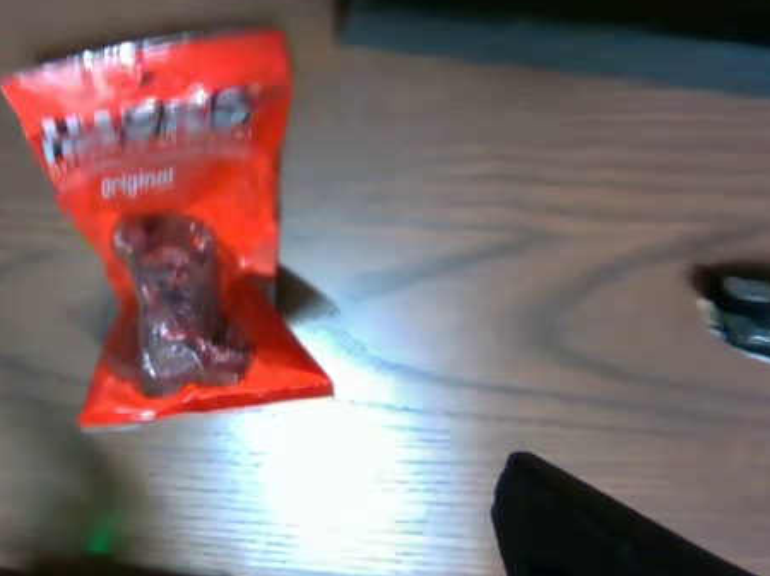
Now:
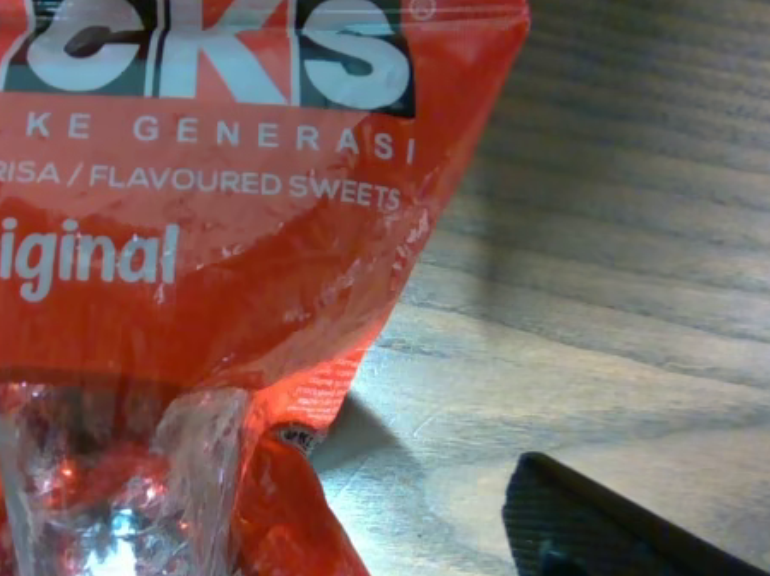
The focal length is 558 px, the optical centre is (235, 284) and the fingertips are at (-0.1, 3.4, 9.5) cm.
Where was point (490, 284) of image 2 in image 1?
[337, 199]
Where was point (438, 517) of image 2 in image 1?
[355, 337]
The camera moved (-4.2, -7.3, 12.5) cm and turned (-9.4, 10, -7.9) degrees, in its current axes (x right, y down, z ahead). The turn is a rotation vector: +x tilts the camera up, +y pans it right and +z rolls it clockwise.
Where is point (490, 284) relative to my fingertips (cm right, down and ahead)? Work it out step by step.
Same point in image 1: (337, 199)
Lens distortion: small
With the camera's turn undone = (337, 199) rotated by (9.4, -10, 7.9) degrees = (258, 113)
Parallax in x = 258 − 490 = -232 px
Pixels from centre = 258 − 235 = 23 px
Depth = (focal length × move right − pixels from centre × move ahead) / parallax = (558 × (-4.2) − 23 × 12.5) / (-232) = (-2343.6 − 287.5) / (-232) = -2631.1 / (-232) = 11.3 cm
Right of the camera = (x − centre x) × depth / focal length = (490 − 235) × 11.3 / 558 = 5.2 cm
Down from the camera = (y − centre y) × depth / focal length = (284 − 284) × 11.3 / 558 = 0.0 cm
From the fingertips = (right, down, depth) − fingertips = (5.2, 0.0, 11.3) − (-0.1, 3.4, 9.5) = (5.3, -3.4, 1.8) cm
If I closed now, would that point be between the fingertips? no
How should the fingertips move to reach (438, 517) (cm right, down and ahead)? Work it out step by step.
Same point in image 1: (355, 337)
Lens distortion: small
With the camera's turn undone = (355, 337) rotated by (9.4, -10, 7.9) degrees = (254, 254)
Parallax in y = 254 − 517 = -263 px
Pixels from centre = 254 − 284 = -30 px
Depth = (focal length × move down − pixels from centre × move ahead) / parallax = (558 × (-7.3) − (-30) × 12.5) / (-263) = (-4073.4 − (-375)) / (-263) = -3698.4 / (-263) = 14.1 cm
Right of the camera = (x − centre x) × depth / focal length = (438 − 235) × 14.1 / 558 = 5.1 cm
Down from the camera = (y − centre y) × depth / focal length = (517 − 284) × 14.1 / 558 = 5.9 cm
From the fingertips = (right, down, depth) − fingertips = (5.1, 5.9, 14.1) − (-0.1, 3.4, 9.5) = (5.2, 2.5, 4.6) cm
If I closed now, would that point be between the fingertips? no
